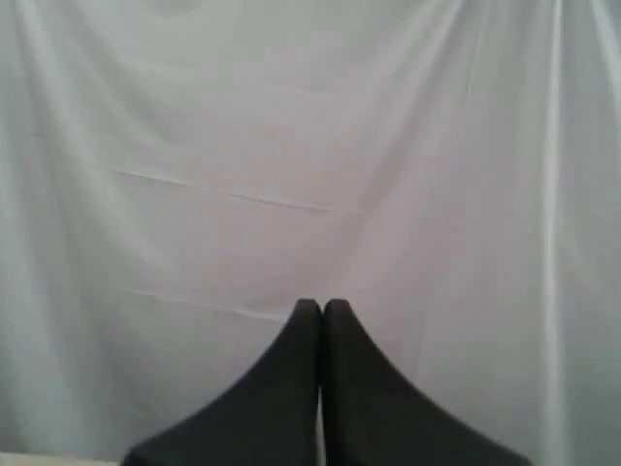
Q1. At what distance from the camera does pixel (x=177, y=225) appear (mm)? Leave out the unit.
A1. 1059

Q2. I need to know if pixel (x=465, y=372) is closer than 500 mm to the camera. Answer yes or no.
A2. no

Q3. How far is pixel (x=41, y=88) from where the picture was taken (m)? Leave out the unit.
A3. 1.015

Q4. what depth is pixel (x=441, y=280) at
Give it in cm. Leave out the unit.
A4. 95.7

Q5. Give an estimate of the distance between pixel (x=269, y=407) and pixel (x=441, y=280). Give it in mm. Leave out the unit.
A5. 934

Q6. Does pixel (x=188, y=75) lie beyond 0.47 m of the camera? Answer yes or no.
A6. yes

